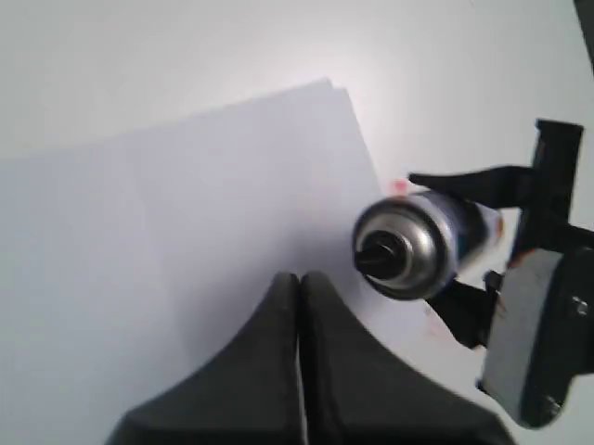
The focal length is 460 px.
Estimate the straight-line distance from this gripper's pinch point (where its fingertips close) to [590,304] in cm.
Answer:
15.2

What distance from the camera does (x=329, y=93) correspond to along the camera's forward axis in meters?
0.39

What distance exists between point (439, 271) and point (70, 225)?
0.20 m

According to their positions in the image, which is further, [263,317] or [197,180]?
[197,180]

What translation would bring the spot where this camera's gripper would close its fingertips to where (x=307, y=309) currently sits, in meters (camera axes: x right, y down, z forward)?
(0.001, -0.009, -0.024)

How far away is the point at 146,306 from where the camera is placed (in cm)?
28.2

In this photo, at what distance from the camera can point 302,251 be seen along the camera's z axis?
1.148ft

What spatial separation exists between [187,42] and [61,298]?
18.9cm

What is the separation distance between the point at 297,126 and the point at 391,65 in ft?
0.45

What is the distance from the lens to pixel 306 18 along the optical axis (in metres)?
0.39

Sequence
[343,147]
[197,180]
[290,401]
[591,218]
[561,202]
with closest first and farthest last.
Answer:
[290,401], [561,202], [197,180], [343,147], [591,218]

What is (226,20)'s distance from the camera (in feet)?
1.14

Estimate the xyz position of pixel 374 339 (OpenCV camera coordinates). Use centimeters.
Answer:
(1.4, 2.5, 8.4)

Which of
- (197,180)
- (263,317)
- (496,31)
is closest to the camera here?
(263,317)

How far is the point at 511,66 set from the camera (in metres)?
0.56

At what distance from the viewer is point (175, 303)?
29.2 centimetres

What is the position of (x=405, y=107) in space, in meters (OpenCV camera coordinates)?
(0.106, -0.092, 0.441)

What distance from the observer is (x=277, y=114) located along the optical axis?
35.9 centimetres

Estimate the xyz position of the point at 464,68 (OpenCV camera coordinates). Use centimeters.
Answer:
(18.5, -14.7, 50.5)

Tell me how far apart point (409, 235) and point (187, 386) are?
0.523 ft

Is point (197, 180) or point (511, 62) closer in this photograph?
point (197, 180)

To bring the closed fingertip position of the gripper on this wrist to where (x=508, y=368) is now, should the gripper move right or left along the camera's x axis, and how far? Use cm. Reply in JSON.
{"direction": "right", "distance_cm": 9.3}

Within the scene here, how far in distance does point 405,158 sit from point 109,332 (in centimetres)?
28.9

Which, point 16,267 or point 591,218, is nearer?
point 16,267

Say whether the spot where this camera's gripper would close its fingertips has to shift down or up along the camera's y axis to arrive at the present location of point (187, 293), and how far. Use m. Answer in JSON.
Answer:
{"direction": "down", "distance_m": 0.028}

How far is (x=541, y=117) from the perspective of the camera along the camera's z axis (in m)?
0.58
